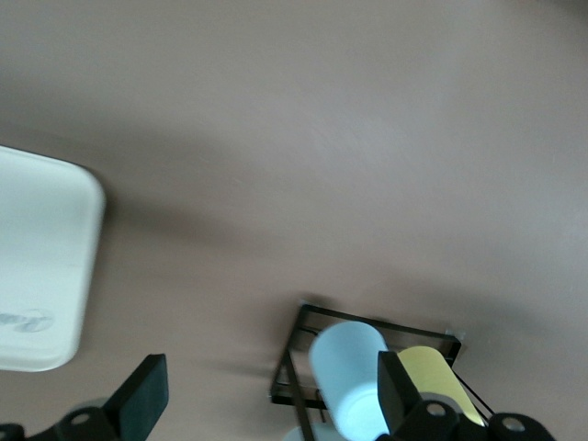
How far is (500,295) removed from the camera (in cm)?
48.2

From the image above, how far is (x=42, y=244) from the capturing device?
34.5 cm

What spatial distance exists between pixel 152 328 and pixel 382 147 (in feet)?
1.06

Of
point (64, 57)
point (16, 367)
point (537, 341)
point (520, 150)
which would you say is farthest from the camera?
point (537, 341)

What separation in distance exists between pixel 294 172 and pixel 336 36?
141 millimetres

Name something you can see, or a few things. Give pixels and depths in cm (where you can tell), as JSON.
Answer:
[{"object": "rack", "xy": [299, 364]}, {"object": "light blue cup", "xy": [353, 375], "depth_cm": 29.3}]

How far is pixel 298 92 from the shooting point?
1.173ft

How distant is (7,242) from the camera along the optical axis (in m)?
0.34

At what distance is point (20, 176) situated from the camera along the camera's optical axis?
1.068 feet

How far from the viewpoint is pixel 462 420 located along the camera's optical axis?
10.1cm

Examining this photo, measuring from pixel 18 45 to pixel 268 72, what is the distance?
0.21 meters

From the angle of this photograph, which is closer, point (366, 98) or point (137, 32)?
point (137, 32)

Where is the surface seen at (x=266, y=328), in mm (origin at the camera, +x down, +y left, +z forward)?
(123, 36, 422)

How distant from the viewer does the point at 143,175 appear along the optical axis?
0.35 meters

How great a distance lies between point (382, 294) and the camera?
0.44 meters

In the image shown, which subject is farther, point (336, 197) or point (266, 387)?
point (266, 387)

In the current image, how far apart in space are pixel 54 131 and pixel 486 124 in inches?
17.76

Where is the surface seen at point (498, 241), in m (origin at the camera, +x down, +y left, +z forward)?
(0.022, -0.260, 0.457)
